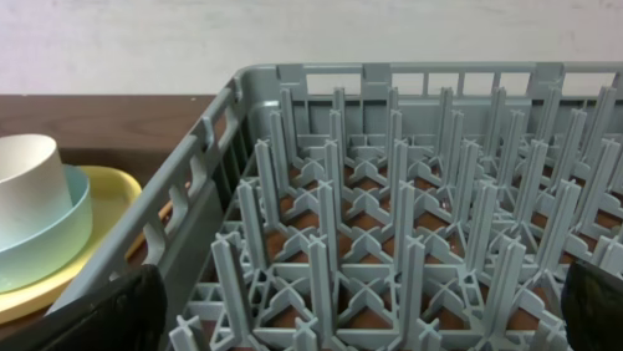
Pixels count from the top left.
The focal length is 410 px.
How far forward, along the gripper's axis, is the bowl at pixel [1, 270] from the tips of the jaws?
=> 146 mm
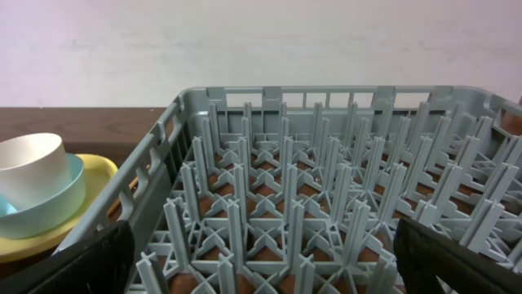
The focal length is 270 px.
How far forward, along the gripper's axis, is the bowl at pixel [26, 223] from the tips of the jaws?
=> 146 mm
